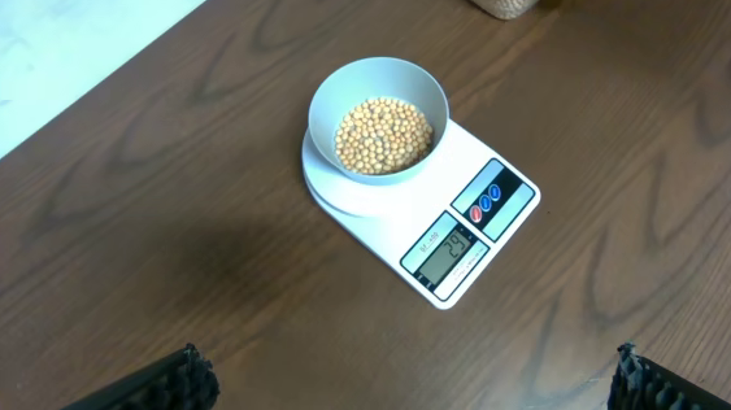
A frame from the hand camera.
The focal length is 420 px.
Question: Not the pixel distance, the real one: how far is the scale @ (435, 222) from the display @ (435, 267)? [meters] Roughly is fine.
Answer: approximately 0.04 meters

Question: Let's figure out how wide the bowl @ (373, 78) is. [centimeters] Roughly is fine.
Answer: approximately 12 centimeters

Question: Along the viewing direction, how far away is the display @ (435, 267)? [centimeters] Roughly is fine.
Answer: approximately 39 centimeters

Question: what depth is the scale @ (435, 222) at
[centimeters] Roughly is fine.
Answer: approximately 40 centimeters

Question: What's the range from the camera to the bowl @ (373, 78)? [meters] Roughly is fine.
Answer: approximately 0.40 meters

